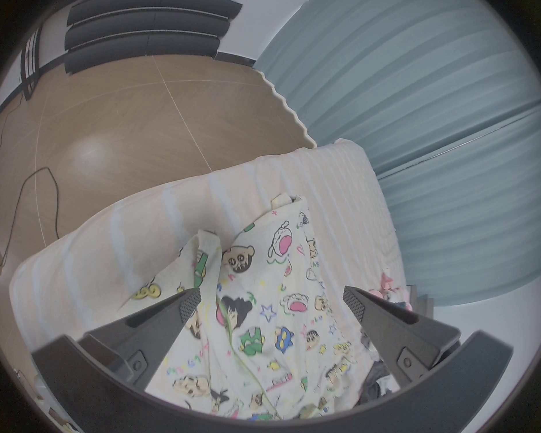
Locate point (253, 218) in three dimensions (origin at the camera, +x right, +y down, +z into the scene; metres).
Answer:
(-0.029, 0.004, 0.245)

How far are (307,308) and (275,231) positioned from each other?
173 millimetres

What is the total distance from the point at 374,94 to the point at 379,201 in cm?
82.5

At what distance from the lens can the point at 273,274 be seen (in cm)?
21.0

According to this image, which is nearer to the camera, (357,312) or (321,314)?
(357,312)

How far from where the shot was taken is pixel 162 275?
146 mm

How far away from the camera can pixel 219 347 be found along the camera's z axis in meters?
0.13

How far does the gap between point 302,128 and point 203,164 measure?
1089mm

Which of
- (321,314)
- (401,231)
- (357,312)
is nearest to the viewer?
(357,312)

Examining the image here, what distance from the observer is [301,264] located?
26.5 cm

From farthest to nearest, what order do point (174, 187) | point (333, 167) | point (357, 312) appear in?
1. point (333, 167)
2. point (174, 187)
3. point (357, 312)

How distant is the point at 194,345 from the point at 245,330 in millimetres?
68

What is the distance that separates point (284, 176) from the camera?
32.0 centimetres

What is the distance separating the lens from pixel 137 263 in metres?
0.13

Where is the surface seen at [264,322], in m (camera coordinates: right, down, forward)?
(-0.009, 0.152, 0.188)

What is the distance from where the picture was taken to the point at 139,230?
0.473 ft

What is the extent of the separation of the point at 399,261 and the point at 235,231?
118.2 centimetres

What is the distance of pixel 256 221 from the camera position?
235 mm

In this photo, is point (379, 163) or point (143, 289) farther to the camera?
point (379, 163)

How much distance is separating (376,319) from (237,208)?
217 mm

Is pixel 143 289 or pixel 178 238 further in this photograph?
pixel 178 238

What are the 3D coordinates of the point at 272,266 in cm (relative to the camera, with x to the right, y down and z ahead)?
(0.3, 7.3, 21.1)

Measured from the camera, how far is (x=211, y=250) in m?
0.18
